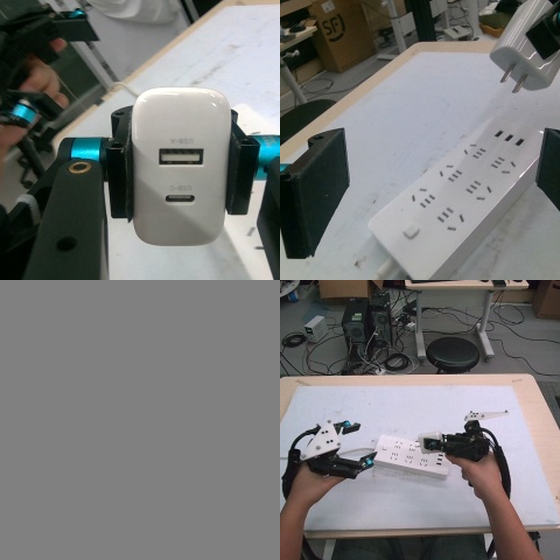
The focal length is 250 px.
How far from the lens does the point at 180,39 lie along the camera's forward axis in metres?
0.60

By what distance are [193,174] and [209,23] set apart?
567 millimetres

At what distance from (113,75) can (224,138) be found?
2439 millimetres

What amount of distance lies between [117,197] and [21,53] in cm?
21.5

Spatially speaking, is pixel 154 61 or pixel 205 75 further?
pixel 154 61

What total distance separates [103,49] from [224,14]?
1.85m

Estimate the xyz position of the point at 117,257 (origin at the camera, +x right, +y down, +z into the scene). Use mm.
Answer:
(-24, 125, 270)

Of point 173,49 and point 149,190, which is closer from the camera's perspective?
point 149,190

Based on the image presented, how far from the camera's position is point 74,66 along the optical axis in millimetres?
2539

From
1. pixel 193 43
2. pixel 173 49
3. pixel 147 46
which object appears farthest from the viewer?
pixel 147 46

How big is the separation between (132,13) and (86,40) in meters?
2.09

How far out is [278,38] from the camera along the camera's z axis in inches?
15.05

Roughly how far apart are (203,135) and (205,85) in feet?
1.11

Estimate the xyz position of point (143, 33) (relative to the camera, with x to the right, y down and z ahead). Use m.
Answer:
(0.028, -0.930, 2.204)

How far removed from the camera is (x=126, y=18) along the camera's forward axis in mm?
2113

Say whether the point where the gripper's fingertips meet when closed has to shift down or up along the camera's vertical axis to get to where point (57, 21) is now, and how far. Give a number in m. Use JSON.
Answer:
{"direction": "up", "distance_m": 0.112}

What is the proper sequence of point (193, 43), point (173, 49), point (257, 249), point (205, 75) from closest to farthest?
1. point (257, 249)
2. point (205, 75)
3. point (193, 43)
4. point (173, 49)

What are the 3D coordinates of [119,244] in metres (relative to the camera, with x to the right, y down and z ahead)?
(-0.022, 0.115, 0.280)

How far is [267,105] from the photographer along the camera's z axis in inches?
11.74

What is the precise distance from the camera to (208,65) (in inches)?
17.31

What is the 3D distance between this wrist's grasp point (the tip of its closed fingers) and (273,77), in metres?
0.28

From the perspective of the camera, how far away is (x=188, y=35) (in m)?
0.58

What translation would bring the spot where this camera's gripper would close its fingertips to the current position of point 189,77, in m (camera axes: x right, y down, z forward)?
(0.074, -0.117, 0.334)

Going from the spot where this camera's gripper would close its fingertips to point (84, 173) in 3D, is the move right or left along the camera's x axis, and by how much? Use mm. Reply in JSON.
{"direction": "left", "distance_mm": 29}

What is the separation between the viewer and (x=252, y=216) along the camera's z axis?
18.9 centimetres

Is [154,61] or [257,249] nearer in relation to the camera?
[257,249]

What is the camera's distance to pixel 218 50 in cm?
45.6
